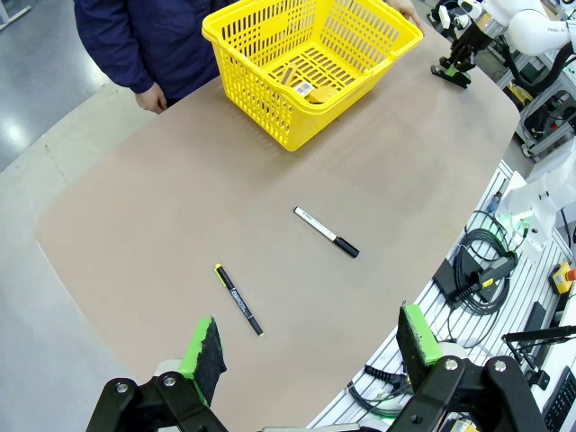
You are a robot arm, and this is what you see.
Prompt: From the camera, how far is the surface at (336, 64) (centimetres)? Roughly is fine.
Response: ~69 centimetres

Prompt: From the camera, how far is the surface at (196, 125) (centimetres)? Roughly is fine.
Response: ~59 centimetres

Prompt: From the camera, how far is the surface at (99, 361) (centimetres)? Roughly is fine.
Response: ~117 centimetres

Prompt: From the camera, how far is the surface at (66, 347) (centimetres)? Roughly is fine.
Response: ~115 centimetres

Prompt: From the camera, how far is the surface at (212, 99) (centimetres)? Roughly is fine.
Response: ~62 centimetres

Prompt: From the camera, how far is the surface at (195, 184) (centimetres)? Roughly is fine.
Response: ~56 centimetres

